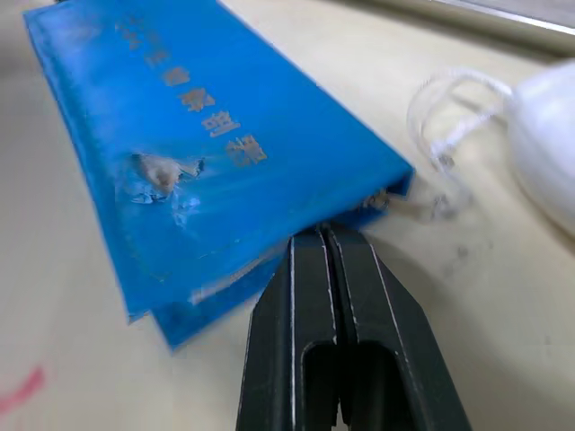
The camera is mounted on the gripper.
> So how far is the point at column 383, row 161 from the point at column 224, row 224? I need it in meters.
0.050m.
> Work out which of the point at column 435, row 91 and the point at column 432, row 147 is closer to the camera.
The point at column 432, row 147.
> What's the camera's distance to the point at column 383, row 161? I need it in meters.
0.104m.
